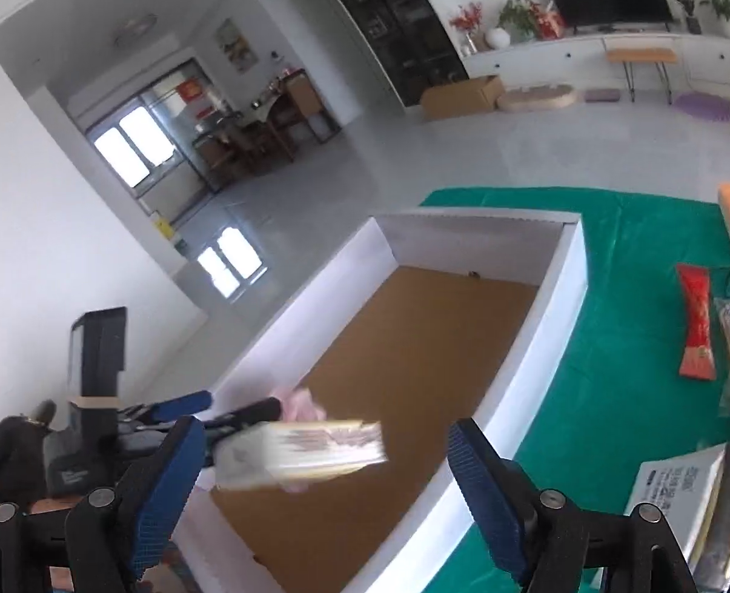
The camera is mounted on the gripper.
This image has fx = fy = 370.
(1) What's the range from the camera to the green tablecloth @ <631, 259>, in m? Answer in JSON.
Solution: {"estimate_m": 0.4}
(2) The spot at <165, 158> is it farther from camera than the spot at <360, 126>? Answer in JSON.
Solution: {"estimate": true}
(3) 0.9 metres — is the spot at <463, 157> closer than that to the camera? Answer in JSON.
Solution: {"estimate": false}
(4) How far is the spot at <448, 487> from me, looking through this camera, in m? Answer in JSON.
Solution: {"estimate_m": 0.2}
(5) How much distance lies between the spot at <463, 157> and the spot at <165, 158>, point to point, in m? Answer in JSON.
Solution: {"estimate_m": 4.2}
